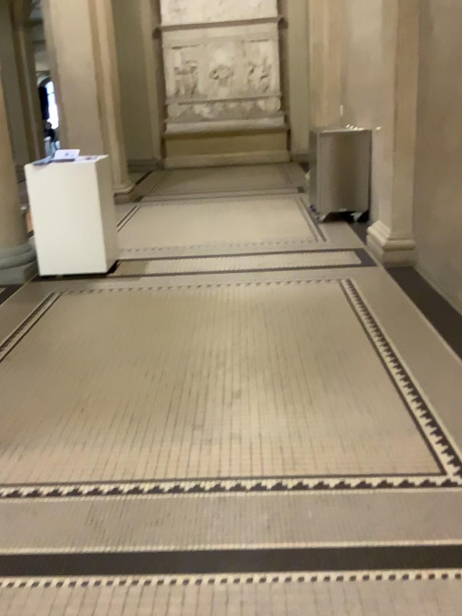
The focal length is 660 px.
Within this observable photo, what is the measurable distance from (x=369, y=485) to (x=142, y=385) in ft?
4.62

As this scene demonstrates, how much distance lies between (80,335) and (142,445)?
1.54 meters

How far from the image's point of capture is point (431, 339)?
3.94 m

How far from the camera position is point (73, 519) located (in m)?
2.42

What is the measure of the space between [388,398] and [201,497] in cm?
118

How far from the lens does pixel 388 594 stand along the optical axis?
2.01m

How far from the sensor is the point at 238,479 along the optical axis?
2626 mm

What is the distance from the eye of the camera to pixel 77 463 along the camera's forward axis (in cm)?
279

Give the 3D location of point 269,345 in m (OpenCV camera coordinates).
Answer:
(0.23, 0.22, 3.98)

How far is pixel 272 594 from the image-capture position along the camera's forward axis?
6.66ft

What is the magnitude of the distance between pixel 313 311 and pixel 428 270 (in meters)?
1.09

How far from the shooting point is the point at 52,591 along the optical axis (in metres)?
2.09

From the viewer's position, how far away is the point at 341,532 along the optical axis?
2.29 metres

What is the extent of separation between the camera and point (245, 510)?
2431 millimetres

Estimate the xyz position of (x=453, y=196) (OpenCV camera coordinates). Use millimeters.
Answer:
(1456, -733, 4332)

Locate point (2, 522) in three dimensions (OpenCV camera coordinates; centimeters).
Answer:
(-84, 78, 242)
